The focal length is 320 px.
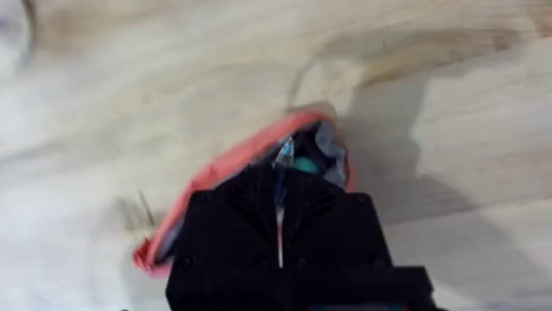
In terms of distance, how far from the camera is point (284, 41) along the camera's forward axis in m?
0.316

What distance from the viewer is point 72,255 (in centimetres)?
42.6

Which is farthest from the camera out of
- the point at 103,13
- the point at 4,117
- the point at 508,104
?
the point at 4,117

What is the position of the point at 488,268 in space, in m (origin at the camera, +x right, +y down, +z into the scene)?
(0.200, 0.112, 0.301)

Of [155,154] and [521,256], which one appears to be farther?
[155,154]

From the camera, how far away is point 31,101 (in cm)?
40.2

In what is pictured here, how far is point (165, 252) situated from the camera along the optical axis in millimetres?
274

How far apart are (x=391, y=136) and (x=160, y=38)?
0.266m

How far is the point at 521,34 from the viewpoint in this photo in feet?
0.880

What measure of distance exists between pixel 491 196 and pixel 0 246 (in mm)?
630

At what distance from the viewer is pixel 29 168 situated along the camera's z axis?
42.1 cm

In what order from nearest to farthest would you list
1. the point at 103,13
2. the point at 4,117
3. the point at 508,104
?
the point at 508,104, the point at 103,13, the point at 4,117

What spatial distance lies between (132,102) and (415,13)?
31.3cm

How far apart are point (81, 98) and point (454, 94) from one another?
412 millimetres

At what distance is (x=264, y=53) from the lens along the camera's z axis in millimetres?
323

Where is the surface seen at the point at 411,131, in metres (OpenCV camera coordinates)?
(0.125, -0.018, 0.300)

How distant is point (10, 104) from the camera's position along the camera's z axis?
41.1 centimetres

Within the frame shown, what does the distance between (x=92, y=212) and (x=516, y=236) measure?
18.68 inches

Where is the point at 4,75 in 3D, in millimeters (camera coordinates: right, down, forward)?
(-354, -97, 406)

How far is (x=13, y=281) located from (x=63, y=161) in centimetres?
21.6

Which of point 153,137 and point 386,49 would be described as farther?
point 153,137

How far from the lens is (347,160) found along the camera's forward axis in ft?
1.011

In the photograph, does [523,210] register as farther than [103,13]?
No
